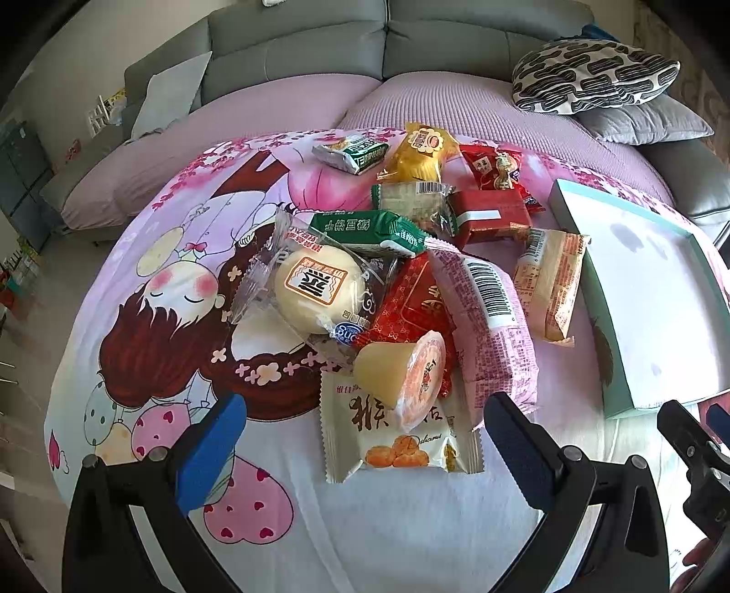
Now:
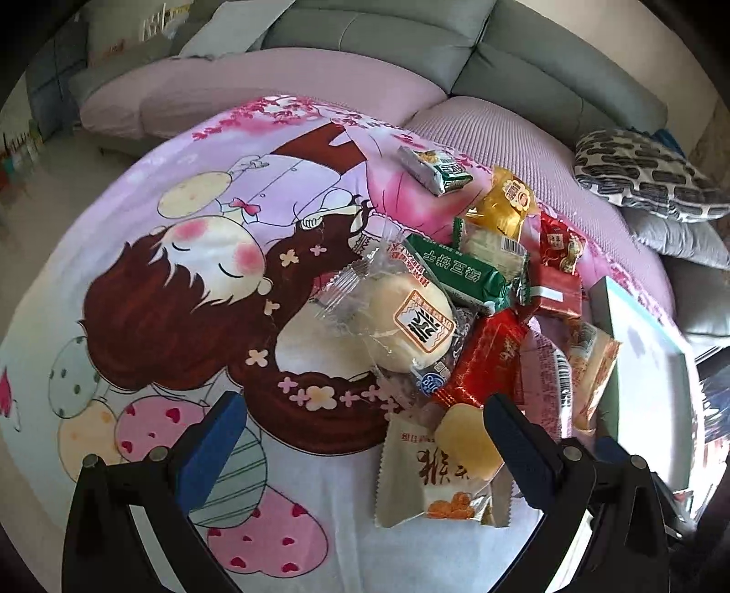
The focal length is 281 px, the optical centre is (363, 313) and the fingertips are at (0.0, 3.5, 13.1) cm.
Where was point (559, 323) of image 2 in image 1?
[512, 242]
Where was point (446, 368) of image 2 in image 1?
[357, 315]
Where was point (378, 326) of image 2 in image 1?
[277, 295]
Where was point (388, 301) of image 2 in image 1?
[281, 274]
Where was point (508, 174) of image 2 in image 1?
[414, 126]
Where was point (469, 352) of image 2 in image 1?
[389, 296]
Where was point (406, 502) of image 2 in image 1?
[348, 453]
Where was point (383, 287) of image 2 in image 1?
[278, 265]
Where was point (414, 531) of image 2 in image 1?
[371, 485]
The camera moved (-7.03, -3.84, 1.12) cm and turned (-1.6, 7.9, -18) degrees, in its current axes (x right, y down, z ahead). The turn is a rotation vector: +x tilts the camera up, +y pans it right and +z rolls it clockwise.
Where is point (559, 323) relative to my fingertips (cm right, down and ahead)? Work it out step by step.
In image 1: (512, 242)
Lens distortion: too large to triangulate
Depth by eye ≈ 21.5 cm
Right of the camera ≈ 18.2 cm
Down from the camera ≈ 0.9 cm
Offset = (right, down, depth) - fingertips = (18.2, 0.9, 21.5) - (0.0, 3.5, 13.1) = (18.2, -2.6, 8.4) cm
If I closed now, would that point be between the fingertips? no
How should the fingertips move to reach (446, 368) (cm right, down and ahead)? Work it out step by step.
In image 1: (357, 315)
Lens distortion: small
Without the rotation = (357, 315) rotated by (1.6, -7.9, 18) degrees = (319, 299)
Parallax in x = 319 - 446 = -127 px
Pixels from centre = 319 - 363 = -44 px
Depth = (focal length · move right - pixels from centre · move ahead) / parallax = (281 · (-7.03) - (-44) · 1.12) / (-127) = (-1975.43 - (-49.28)) / (-127) = -1926.15 / (-127) = 15.2 cm
Right of the camera ≈ 4.7 cm
Down from the camera ≈ 3.1 cm
Offset = (right, down, depth) - fingertips = (4.7, 3.1, 15.2) - (0.0, 3.5, 13.1) = (4.7, -0.4, 2.1) cm
If I closed now, would that point be between the fingertips? no
